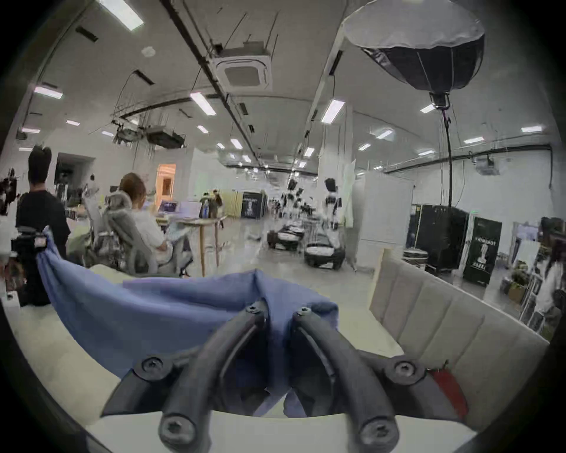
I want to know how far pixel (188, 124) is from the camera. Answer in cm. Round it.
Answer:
~545 centimeters.
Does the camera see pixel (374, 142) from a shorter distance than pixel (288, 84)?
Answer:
No.
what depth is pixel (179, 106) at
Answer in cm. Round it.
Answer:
~449 centimeters.
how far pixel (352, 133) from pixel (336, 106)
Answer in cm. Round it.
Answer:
~288 centimeters.
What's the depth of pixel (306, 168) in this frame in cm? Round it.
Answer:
~686 centimeters.
